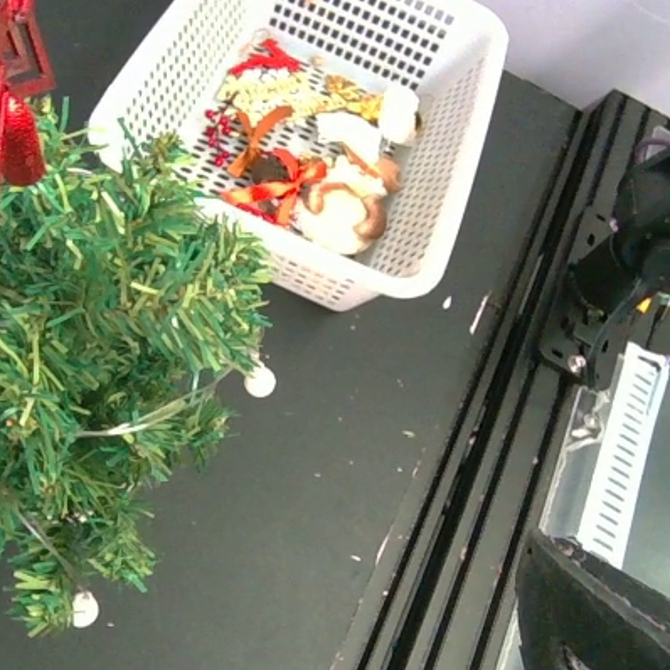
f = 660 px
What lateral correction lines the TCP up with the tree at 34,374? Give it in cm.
left 6.8 cm

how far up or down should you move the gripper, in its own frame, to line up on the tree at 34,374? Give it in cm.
down 3.0 cm

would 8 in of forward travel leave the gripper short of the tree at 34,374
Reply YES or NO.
NO

